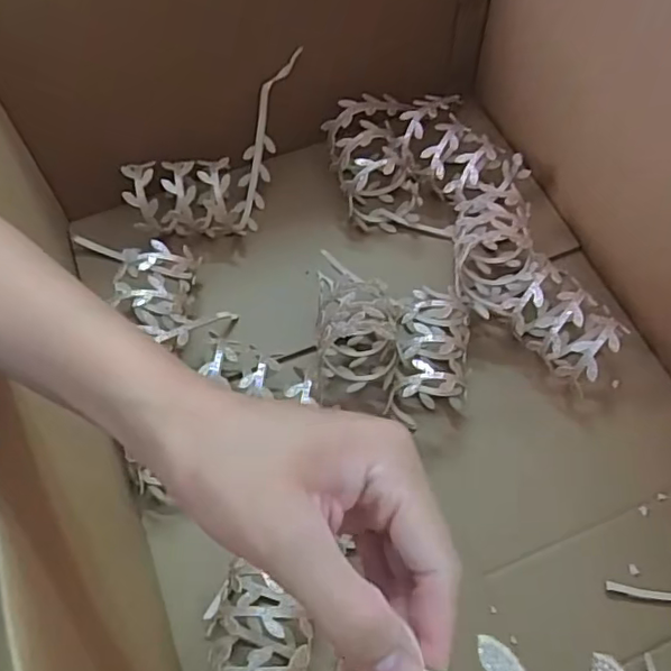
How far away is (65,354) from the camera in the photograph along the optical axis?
0.775 feet

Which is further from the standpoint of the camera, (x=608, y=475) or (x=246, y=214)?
(x=246, y=214)

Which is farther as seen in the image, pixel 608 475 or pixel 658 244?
pixel 658 244

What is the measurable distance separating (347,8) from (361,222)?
1.058ft

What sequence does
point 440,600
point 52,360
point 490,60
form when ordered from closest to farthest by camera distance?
1. point 440,600
2. point 52,360
3. point 490,60

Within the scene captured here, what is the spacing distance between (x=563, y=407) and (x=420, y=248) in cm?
21.4

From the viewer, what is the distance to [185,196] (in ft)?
2.139

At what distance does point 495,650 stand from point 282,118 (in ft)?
2.975

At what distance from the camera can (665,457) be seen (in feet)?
1.899

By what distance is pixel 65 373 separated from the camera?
0.237 meters

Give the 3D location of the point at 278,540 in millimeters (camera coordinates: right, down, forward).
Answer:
(-16, 58, 187)

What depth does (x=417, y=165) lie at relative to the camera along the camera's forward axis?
0.701 metres

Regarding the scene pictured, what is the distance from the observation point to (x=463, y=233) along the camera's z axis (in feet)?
1.989

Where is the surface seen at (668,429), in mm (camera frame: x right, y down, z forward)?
(299, 84, 589)

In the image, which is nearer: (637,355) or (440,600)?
(440,600)

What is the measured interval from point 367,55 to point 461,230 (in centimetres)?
38.5

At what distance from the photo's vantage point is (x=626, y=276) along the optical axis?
66.1 centimetres

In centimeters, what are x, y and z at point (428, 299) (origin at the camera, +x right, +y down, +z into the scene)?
(8.3, -3.3, 59.0)

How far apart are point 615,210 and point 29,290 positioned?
0.605 m

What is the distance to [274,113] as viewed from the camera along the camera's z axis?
3.304ft

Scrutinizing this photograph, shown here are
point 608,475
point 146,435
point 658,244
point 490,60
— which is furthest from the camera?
point 490,60

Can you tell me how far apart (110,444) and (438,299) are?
0.304m

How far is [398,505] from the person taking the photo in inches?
7.75
